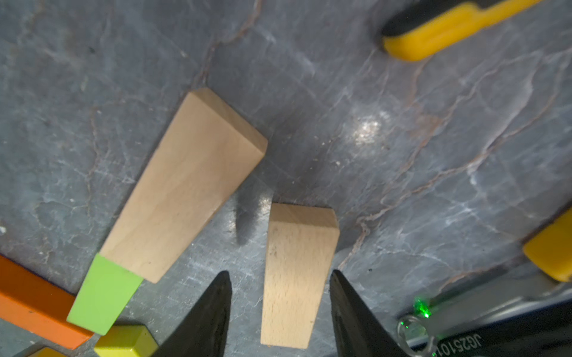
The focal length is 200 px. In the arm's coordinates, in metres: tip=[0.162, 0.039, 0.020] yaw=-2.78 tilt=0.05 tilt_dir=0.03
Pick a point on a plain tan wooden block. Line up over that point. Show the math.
Plain tan wooden block: pixel (297, 271)
Where the gripper would land: (282, 280)
Gap right in the image ≈ 0.007 m
Gap up in the image ≈ 0.006 m
Image right, in the arm's axes = (cos(yaw), sin(yaw)) = (cos(-2.78), sin(-2.78)) = (-0.935, -0.354)
Image up, in the arm's axes = (-sin(yaw), cos(yaw)) = (0.354, -0.935)
Move = gap right · image right + gap up · image up = 0.007 · (-0.935, -0.354) + 0.006 · (0.354, -0.935) = (-0.004, -0.008) m
Target = tip + move = (0.162, 0.039) + (-0.004, -0.008) = (0.158, 0.031) m
Length of the move = √((-0.004)² + (-0.008)²) = 0.009 m
Lined up already (within 0.02 m)? 0.009 < 0.02, so yes
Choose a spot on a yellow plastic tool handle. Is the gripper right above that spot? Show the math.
Yellow plastic tool handle: pixel (434, 40)
Where the gripper would land: (282, 280)
Gap right in the image ≈ 0.039 m
Gap up in the image ≈ 0.093 m
Image right, in the arm's axes = (cos(yaw), sin(yaw)) = (cos(-2.78), sin(-2.78)) = (-0.935, -0.354)
Image up, in the arm's axes = (-sin(yaw), cos(yaw)) = (0.354, -0.935)
Move = gap right · image right + gap up · image up = 0.039 · (-0.935, -0.354) + 0.093 · (0.354, -0.935) = (-0.004, -0.101) m
Target = tip + move = (0.162, 0.039) + (-0.004, -0.101) = (0.158, -0.062) m
Length of the move = √((-0.004)² + (-0.101)²) = 0.101 m
Lined up (within 0.02 m)? 0.101 ≥ 0.02, so no
